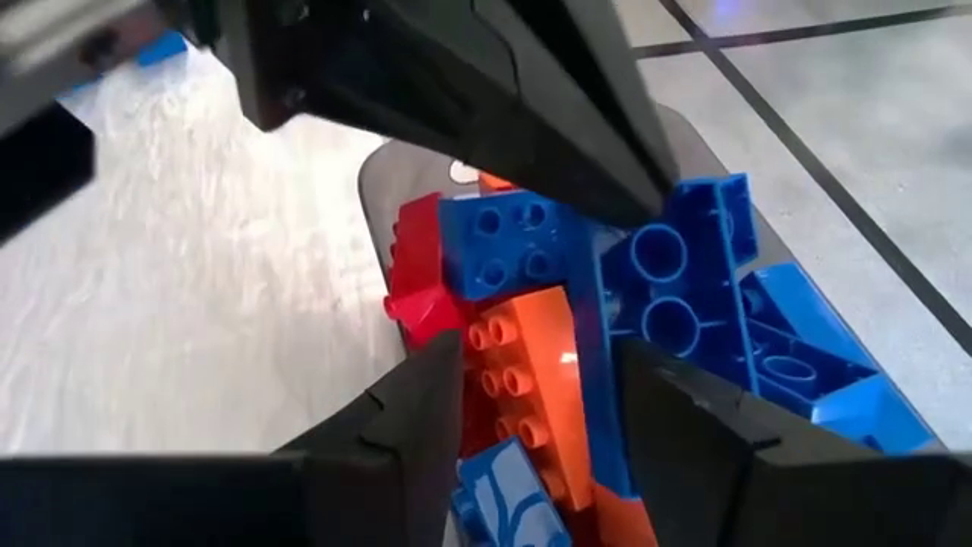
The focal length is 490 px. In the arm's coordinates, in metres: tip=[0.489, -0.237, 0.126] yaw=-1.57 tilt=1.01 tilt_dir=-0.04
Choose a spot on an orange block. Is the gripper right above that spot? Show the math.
Orange block: pixel (521, 333)
Spot straight below the gripper: (506, 431)
Offset right in the image: about 0.003 m
Offset up in the image: about 0.023 m
Image right, in the arm's axes = (cos(yaw), sin(yaw)) = (cos(-1.57), sin(-1.57)) = (0.001, -1.000)
Image up, in the arm's axes = (-sin(yaw), cos(yaw)) = (1.000, 0.001)
Move = offset right * image right + offset up * image up = 0.003 * (0.001, -1.000) + 0.023 * (1.000, 0.001) = (0.023, -0.003) m
New position = tip + move = (0.489, -0.237) + (0.023, -0.003) = (0.512, -0.240) m
Length of the move = sqrt(0.023^2 + (-0.003)^2) = 0.023 m
Lined up (within 0.02 m)? 0.023 >= 0.02, so no
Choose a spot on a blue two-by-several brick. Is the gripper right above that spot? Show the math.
Blue two-by-several brick: pixel (653, 289)
Spot straight below the gripper: (506, 431)
Offset right in the image: about 0.027 m
Offset up in the image: about 0.013 m
Image right, in the arm's axes = (cos(yaw), sin(yaw)) = (cos(-1.57), sin(-1.57)) = (0.001, -1.000)
Image up, in the arm's axes = (-sin(yaw), cos(yaw)) = (1.000, 0.001)
Move = offset right * image right + offset up * image up = 0.027 * (0.001, -1.000) + 0.013 * (1.000, 0.001) = (0.013, -0.027) m
New position = tip + move = (0.489, -0.237) + (0.013, -0.027) = (0.502, -0.264) m
Length of the move = sqrt(0.013^2 + (-0.027)^2) = 0.030 m
Lined up (within 0.02 m)? 0.030 >= 0.02, so no
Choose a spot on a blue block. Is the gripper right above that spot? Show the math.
Blue block: pixel (501, 227)
Spot straight below the gripper: (506, 431)
Offset right in the image: about -0.004 m
Offset up in the image: about 0.052 m
Image right, in the arm's axes = (cos(yaw), sin(yaw)) = (cos(-1.57), sin(-1.57)) = (0.001, -1.000)
Image up, in the arm's axes = (-sin(yaw), cos(yaw)) = (1.000, 0.001)
Move = offset right * image right + offset up * image up = -0.004 * (0.001, -1.000) + 0.052 * (1.000, 0.001) = (0.052, 0.004) m
New position = tip + move = (0.489, -0.237) + (0.052, 0.004) = (0.541, -0.233) m
Length of the move = sqrt(0.052^2 + 0.004^2) = 0.052 m
Lined up (within 0.02 m)? 0.052 >= 0.02, so no
